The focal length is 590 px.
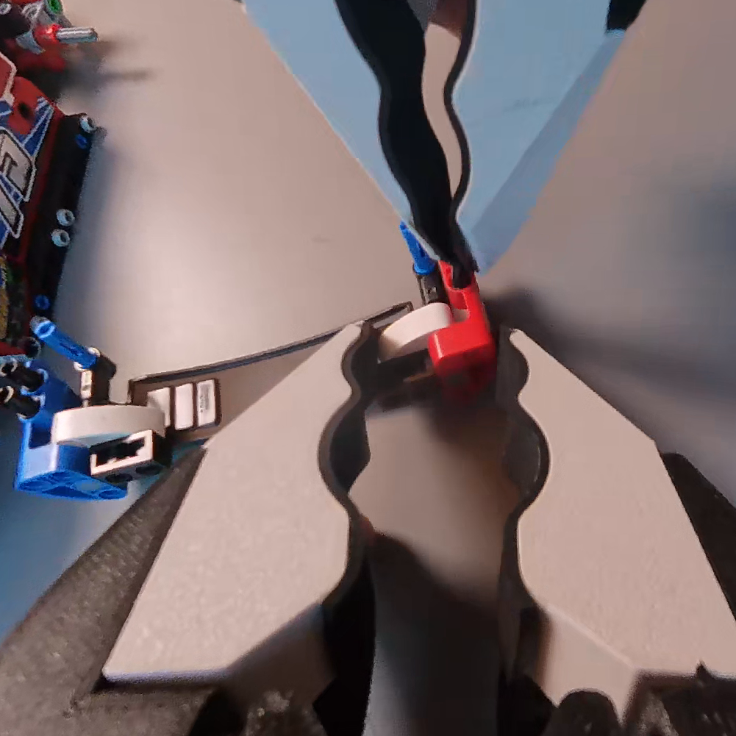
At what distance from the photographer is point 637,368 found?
0.144 m

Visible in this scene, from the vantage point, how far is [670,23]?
0.582ft

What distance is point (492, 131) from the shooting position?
9.7cm

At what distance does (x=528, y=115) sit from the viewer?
0.093 metres

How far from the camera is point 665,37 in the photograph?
17.6 centimetres

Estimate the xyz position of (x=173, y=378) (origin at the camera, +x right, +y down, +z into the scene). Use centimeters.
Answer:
(-5.6, 0.3, 18.5)

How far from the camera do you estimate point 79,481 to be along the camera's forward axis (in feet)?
0.510

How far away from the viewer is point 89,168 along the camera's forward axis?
230 mm

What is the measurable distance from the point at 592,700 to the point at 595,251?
128 mm

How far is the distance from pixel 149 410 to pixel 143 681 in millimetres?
103

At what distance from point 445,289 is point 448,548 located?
0.065 meters

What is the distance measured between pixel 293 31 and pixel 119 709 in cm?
9.8

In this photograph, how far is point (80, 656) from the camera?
6.7cm

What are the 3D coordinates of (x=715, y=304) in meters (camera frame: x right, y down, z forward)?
(0.090, -0.017, 0.143)

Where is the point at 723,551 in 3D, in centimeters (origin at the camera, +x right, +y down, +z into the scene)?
(4.7, 2.4, 7.2)

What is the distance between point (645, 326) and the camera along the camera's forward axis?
0.147 m
